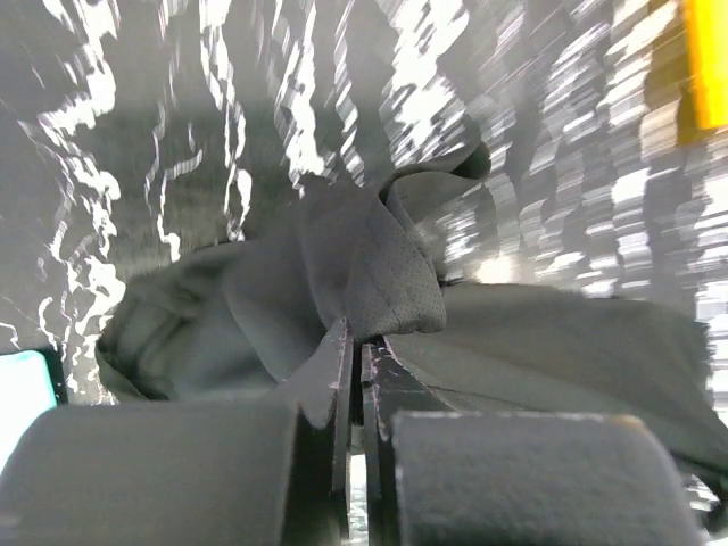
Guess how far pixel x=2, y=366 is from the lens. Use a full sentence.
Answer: Measured from the camera, pixel x=2, y=366 is 12.4 inches away.
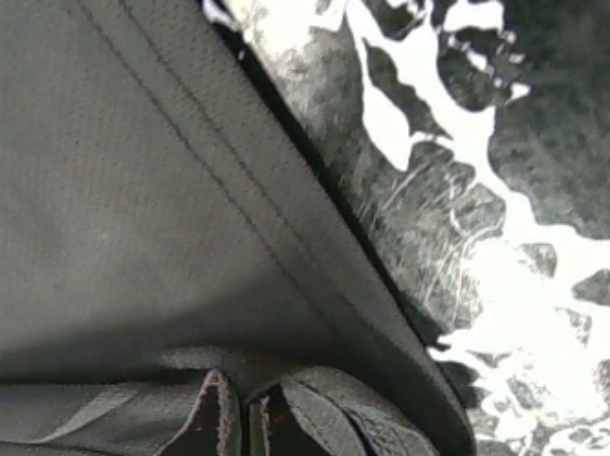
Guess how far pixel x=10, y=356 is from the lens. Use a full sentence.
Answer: Measured from the camera, pixel x=10, y=356 is 7.3 inches away.
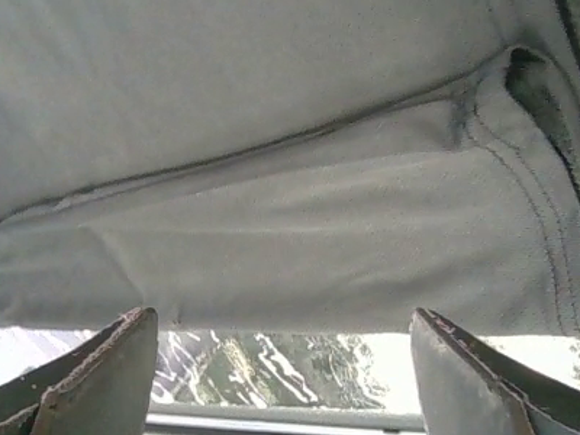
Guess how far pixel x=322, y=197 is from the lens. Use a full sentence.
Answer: Measured from the camera, pixel x=322, y=197 is 9.8 inches away.
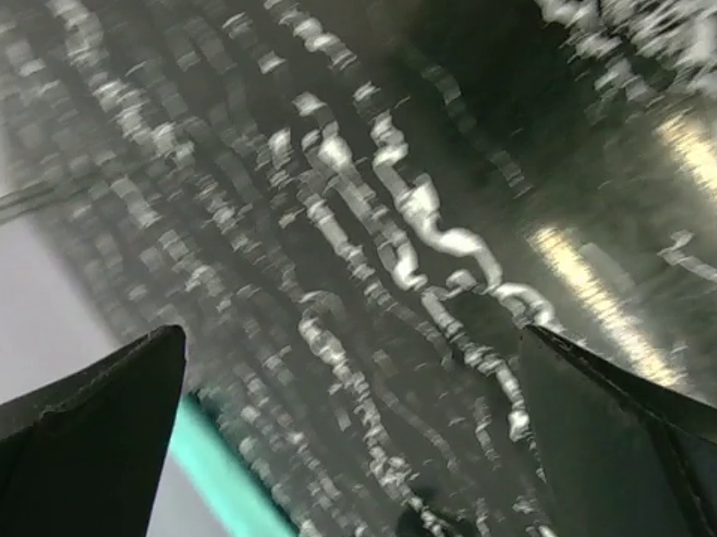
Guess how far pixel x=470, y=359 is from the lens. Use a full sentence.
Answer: Measured from the camera, pixel x=470, y=359 is 12.6 inches away.
